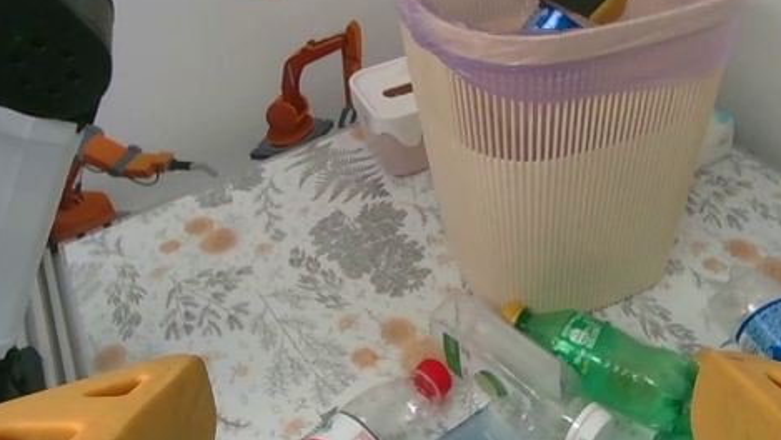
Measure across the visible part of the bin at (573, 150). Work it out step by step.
Actual span ≈ 23.1 cm
Edges: (422, 132), (718, 86)
Apparent span = √((718 − 422)² + (132 − 86)²) = 300 px
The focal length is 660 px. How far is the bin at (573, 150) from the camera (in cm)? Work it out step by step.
Distance from the camera = focal length × actual span / apparent span = 660 × 23.1 / 300 = 50.8 cm
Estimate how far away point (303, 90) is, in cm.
89.6
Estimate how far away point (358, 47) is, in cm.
90.9
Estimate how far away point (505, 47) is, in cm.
40.5
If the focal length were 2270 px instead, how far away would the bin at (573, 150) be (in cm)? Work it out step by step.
Distance from the camera = focal length × actual span / apparent span = 2270 × 23.1 / 300 = 174.8 cm
